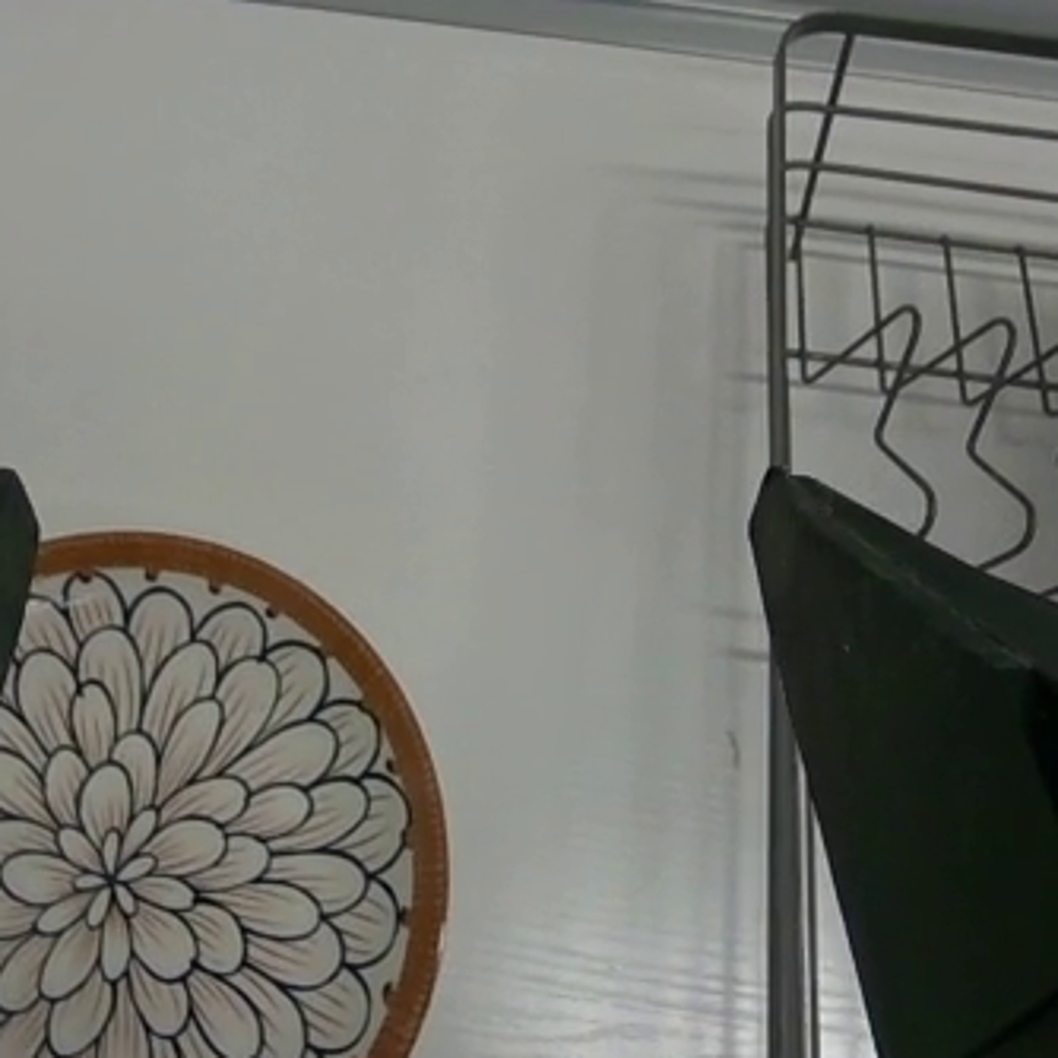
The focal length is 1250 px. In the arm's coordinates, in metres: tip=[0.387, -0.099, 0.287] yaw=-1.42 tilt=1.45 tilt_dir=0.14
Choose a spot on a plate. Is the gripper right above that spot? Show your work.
Plate: at (194, 913)
Going straight down, the gripper lands at: (350, 893)
Offset right in the image ~ -0.046 m
Offset up in the image ~ -0.004 m
Image right, in the arm's axes = (cos(yaw), sin(yaw)) = (cos(-1.42), sin(-1.42)) = (0.150, -0.989)
Image up, in the arm's axes = (-sin(yaw), cos(yaw)) = (0.989, 0.150)
Move = offset right * image right + offset up * image up = -0.046 * (0.150, -0.989) + (-0.004) * (0.989, 0.150) = (-0.011, 0.045) m
New position = tip + move = (0.387, -0.099) + (-0.011, 0.045) = (0.376, -0.054) m
Length of the move = sqrt((-0.011)**2 + 0.045**2) = 0.046 m
Lined up (within 0.02 m)? 0.046 >= 0.02, so no
